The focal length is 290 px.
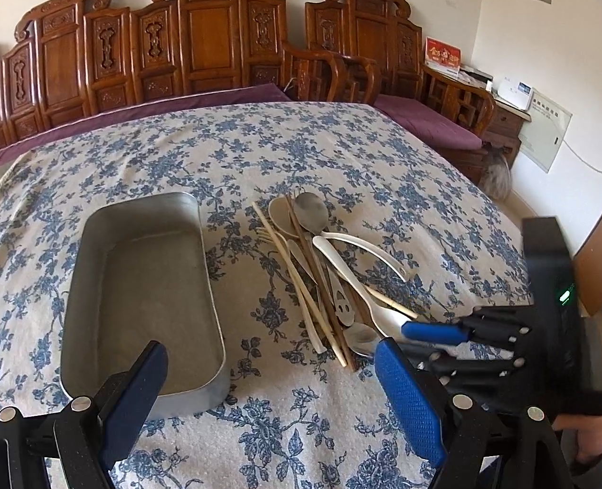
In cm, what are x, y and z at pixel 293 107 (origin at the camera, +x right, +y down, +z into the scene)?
(-1.2, -34.5, 68.0)

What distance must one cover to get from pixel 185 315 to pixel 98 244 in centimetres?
13.0

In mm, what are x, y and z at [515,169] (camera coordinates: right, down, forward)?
(1392, -501, 1469)

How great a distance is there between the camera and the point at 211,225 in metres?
0.333

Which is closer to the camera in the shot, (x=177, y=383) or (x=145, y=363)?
(x=145, y=363)

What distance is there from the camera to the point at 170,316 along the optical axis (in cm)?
23.9

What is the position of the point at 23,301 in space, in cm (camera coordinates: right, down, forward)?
(-30.9, 5.9, 21.2)

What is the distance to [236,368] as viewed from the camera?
21.4cm

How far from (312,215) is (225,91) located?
1.070 m

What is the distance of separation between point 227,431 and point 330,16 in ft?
5.237

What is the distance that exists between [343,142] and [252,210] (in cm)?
28.4

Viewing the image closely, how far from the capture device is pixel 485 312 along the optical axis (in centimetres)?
21.0

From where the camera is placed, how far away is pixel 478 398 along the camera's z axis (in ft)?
0.440

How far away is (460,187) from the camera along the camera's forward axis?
0.492 metres

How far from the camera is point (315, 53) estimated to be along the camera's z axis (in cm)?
85.2

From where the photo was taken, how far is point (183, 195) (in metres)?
0.283

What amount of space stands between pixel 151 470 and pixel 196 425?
0.171 ft

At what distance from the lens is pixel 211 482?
5.69 inches

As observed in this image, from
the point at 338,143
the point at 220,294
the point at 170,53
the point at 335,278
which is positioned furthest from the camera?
the point at 170,53

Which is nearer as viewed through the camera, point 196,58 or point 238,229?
point 238,229

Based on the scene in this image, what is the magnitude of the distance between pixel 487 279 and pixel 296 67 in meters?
1.077

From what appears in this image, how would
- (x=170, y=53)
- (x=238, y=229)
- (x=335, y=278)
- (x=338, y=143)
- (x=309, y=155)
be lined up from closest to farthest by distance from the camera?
1. (x=335, y=278)
2. (x=238, y=229)
3. (x=309, y=155)
4. (x=338, y=143)
5. (x=170, y=53)

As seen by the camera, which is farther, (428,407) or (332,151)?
(332,151)
